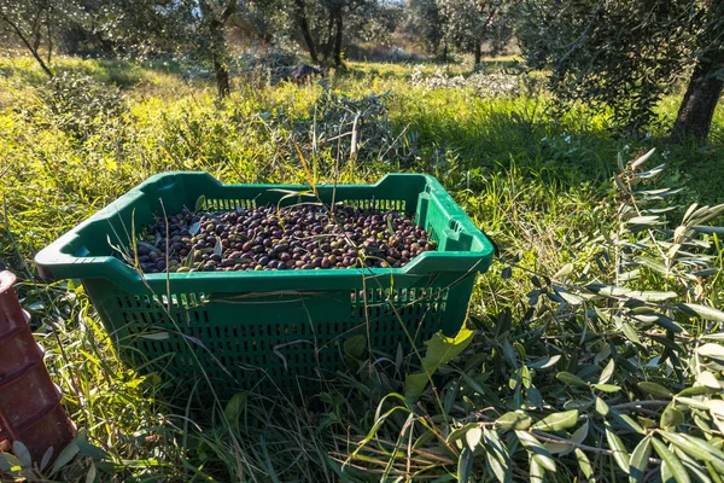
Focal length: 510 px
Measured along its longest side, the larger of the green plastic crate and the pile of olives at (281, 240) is the green plastic crate.
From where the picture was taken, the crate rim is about 570mm away.
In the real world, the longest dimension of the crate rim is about 500mm.
